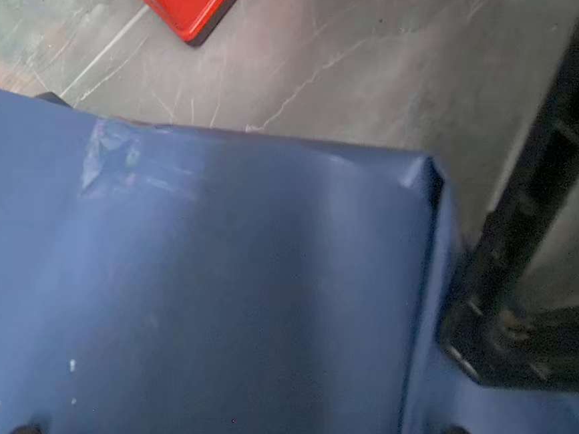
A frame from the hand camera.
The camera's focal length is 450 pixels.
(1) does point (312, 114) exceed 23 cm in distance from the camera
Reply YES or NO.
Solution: NO.
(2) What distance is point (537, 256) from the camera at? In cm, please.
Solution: 12.9
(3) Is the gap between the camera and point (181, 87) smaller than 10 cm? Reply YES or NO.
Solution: NO.
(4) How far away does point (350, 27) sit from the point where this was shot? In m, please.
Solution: 0.175
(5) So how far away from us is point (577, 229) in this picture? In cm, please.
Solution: 12.7
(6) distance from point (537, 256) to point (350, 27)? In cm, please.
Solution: 10.1
